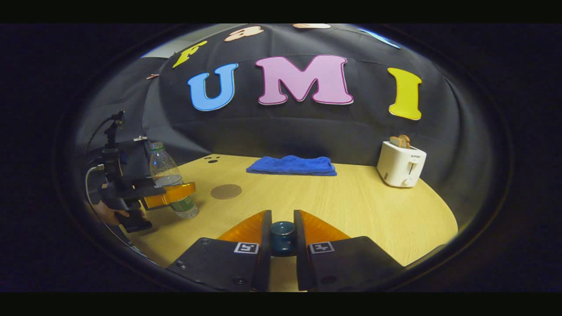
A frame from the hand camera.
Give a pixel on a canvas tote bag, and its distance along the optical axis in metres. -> No canvas tote bag in view
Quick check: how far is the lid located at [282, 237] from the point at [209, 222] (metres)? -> About 0.269 m
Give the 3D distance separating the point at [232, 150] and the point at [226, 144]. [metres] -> About 0.054 m
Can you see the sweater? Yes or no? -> No
